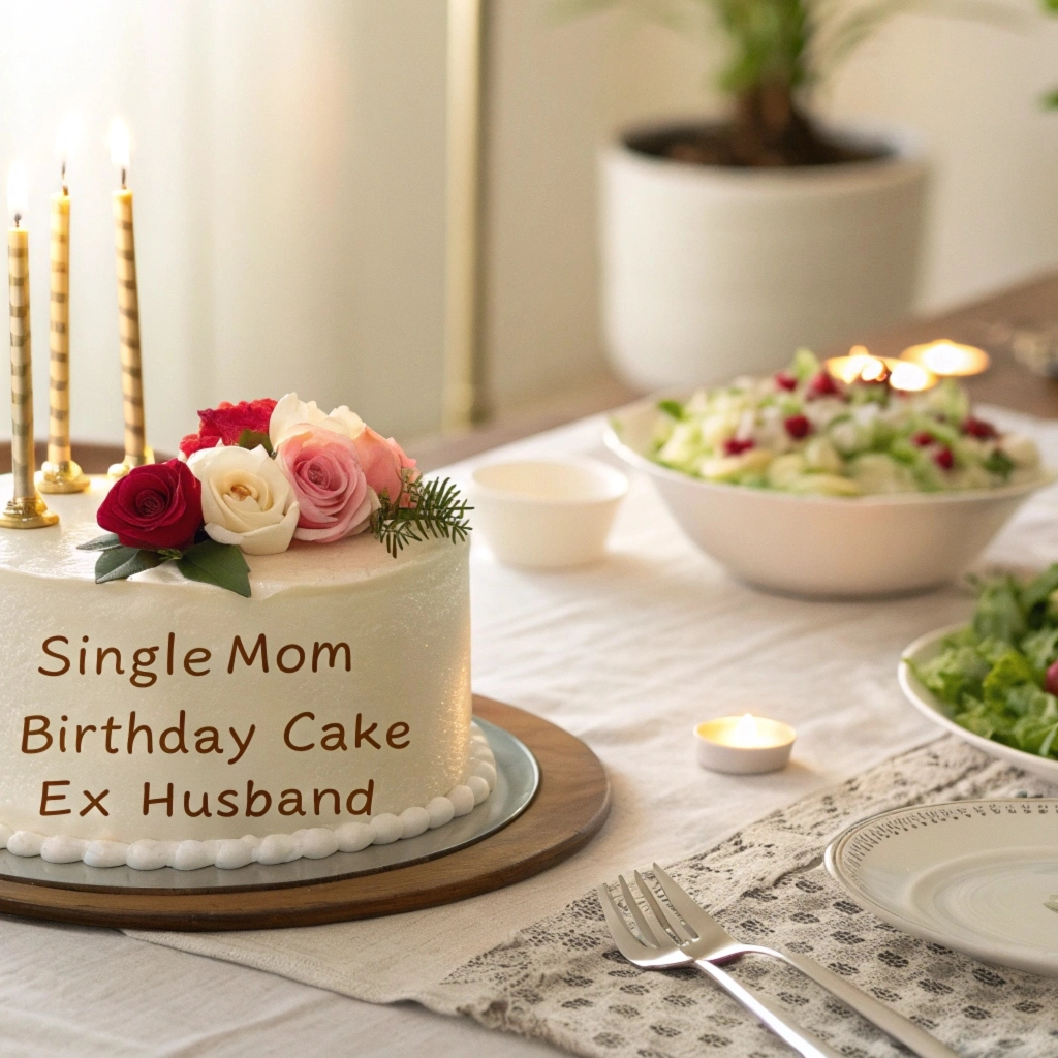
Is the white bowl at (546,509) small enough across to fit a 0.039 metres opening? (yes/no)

No.

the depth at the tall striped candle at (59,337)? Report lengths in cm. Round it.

97

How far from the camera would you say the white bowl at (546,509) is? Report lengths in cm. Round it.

132

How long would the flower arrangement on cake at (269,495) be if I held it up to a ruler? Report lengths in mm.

135

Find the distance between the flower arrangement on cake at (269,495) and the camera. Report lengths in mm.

943

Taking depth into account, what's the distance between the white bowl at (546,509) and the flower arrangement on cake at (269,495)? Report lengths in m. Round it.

0.40

